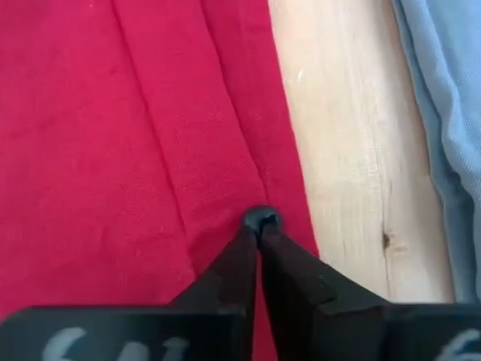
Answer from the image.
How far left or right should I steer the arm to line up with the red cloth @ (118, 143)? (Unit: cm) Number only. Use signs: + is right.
-5.3
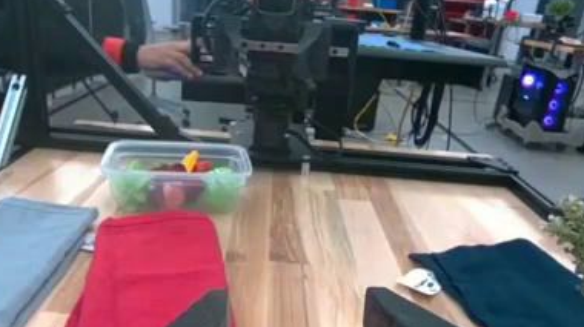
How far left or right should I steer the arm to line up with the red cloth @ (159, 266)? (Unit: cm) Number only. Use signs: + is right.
-9.3
